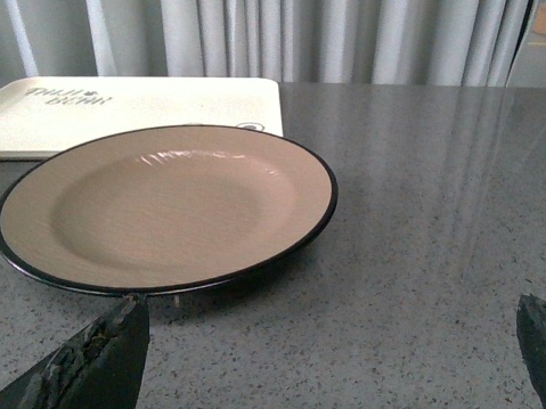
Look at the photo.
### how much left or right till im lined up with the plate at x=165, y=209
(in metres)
0.10m to the left

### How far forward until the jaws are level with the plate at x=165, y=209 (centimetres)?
around 22cm

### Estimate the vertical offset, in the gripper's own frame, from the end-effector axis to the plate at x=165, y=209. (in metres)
0.10m down

